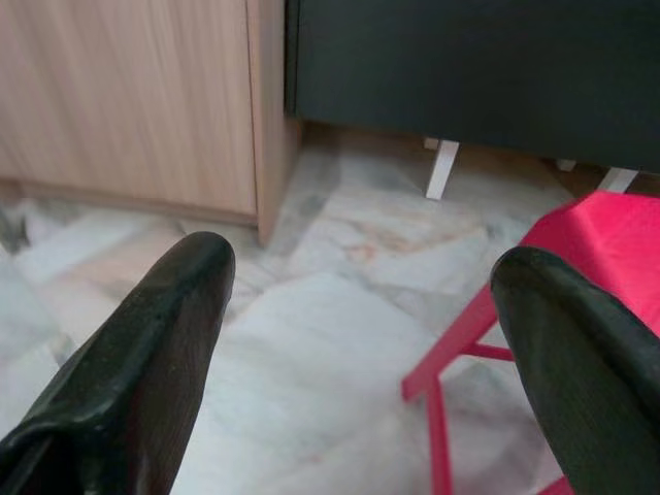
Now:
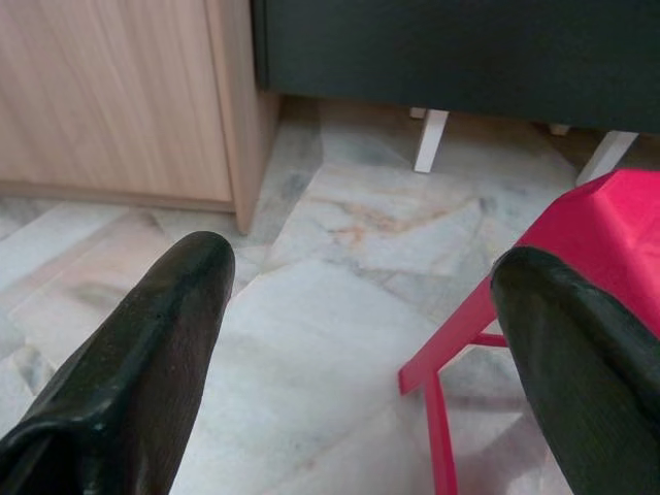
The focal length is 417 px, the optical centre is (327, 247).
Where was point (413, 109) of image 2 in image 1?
[426, 140]
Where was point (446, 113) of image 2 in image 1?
[457, 145]
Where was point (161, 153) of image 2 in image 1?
[196, 166]
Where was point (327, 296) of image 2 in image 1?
[338, 307]
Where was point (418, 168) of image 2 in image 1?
[429, 195]
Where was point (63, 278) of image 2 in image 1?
[97, 277]
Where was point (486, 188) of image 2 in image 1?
[493, 216]
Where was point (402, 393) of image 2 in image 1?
[405, 400]
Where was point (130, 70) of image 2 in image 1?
[177, 92]
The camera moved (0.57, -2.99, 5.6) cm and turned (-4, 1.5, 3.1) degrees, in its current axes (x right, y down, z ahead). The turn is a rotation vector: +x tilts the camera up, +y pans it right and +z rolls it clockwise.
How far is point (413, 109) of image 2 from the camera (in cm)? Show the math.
Match in image 1: (426, 140)
Lens distortion: small
With the camera's turn undone = (426, 140) rotated by (4, -1.5, -3.1) degrees = (410, 104)
Shift in y = 104 - 109 = -5 px, too small to triangulate
Estimated depth ~ 117.0 cm
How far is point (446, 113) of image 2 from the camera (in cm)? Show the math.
Match in image 1: (457, 145)
Lens distortion: small
With the camera's turn undone = (457, 145) rotated by (4, -1.5, -3.1) degrees = (441, 108)
Shift in x = 441 - 446 = -5 px, too small to triangulate
Estimated depth ~ 87.2 cm
